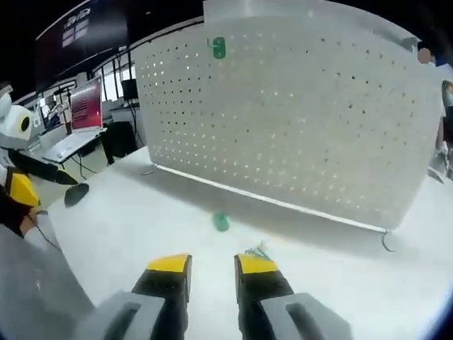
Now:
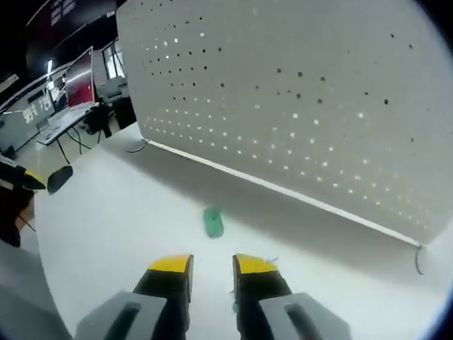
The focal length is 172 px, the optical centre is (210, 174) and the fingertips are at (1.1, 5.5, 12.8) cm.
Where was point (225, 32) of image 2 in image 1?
[227, 87]
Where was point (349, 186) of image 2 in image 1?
[325, 193]
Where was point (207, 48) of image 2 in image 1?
[212, 98]
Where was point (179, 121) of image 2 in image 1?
[187, 151]
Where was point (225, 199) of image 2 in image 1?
[228, 207]
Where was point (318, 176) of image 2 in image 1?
[300, 188]
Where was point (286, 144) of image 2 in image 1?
[273, 167]
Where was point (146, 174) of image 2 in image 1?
[162, 192]
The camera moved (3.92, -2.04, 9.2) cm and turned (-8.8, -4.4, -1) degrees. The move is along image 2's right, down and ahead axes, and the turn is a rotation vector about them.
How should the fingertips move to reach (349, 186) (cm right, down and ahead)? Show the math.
In image 1: (325, 193)
Lens distortion: large, but it mostly cancels out here
With the camera's turn undone = (325, 193) rotated by (8.8, 4.4, 1) degrees = (344, 169)
Shift in y = 169 - 186 = -17 px
Pixels from centre = 169 - 174 = -5 px
Depth = (focal length × move down - pixels from centre × move ahead) / shift = (172 × (-2.04) - (-5) × 9.2) / (-17) = (-350.88 - (-46)) / (-17) = -304.88 / (-17) = 17.9 cm
Right of the camera ≈ 19.0 cm
Down from the camera ≈ 1.7 cm
Offset = (right, down, depth) - fingertips = (19.0, 1.7, 17.9) - (1.1, 5.5, 12.8) = (17.9, -3.8, 5.1) cm
Would the fingertips close on that exact spot? no
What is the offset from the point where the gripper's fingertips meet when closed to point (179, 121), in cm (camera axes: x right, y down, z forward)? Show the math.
In image 1: (187, 151)
Lens distortion: too large to triangulate
Depth by eye ≈ 30.9 cm
Right of the camera ≈ -6.0 cm
Down from the camera ≈ -9.9 cm
Offset = (right, down, depth) - fingertips = (-6.0, -9.9, 30.9) - (1.1, 5.5, 12.8) = (-7.1, -15.4, 18.1) cm
Would the fingertips close on that exact spot? no
